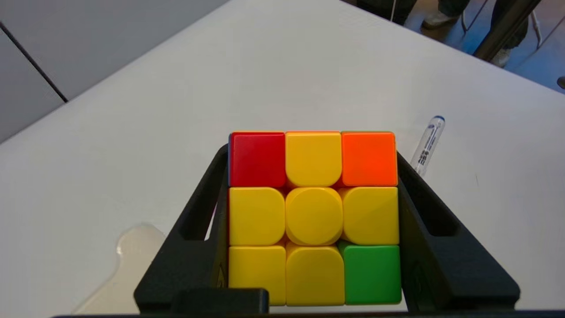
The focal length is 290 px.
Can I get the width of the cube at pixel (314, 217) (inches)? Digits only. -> 0.8
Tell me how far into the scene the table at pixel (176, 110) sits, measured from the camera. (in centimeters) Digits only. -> 32.4
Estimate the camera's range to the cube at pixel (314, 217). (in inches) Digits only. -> 3.8
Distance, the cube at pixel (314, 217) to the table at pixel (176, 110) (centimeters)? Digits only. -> 27.6
